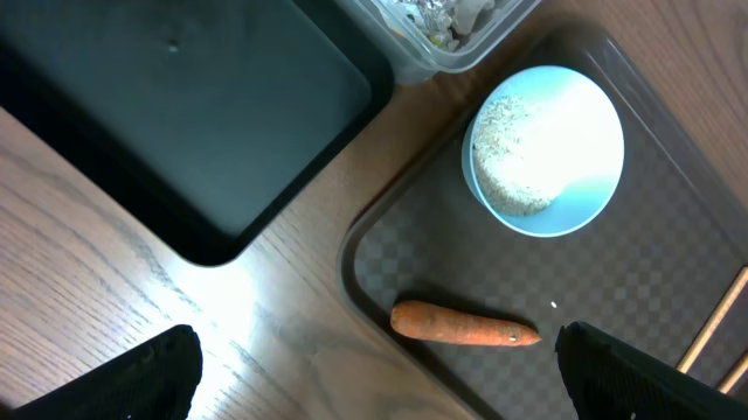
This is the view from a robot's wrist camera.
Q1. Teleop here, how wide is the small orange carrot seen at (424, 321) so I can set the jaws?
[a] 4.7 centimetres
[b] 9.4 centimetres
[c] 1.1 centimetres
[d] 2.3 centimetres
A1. d

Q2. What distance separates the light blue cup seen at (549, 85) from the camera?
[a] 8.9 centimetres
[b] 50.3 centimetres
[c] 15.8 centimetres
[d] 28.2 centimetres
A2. d

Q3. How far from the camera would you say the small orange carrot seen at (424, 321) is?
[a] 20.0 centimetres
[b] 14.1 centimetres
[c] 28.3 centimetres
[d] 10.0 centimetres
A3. c

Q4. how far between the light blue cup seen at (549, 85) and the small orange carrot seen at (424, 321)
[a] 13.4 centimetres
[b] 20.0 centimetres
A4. b

